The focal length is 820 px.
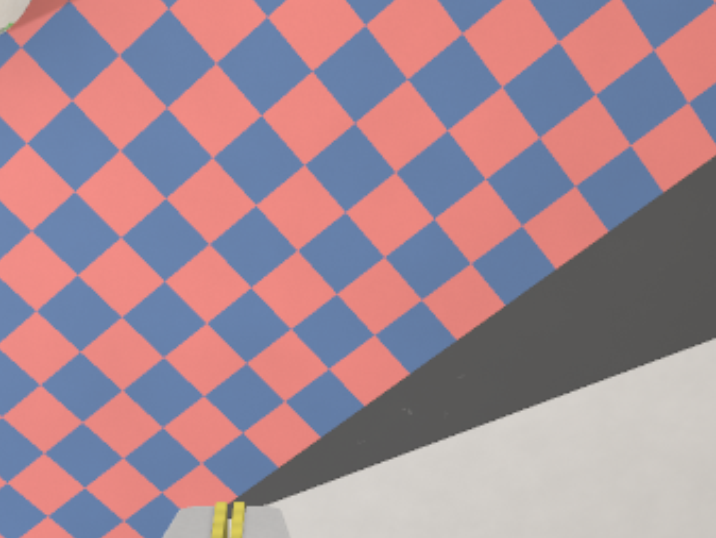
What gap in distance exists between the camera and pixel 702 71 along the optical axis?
0.750ft

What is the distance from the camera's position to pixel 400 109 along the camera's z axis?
0.227 m

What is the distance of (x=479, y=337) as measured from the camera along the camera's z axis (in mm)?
256

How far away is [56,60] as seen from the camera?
215mm

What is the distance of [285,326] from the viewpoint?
24.9 cm

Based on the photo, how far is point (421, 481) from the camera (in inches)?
49.04

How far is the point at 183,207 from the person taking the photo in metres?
0.233
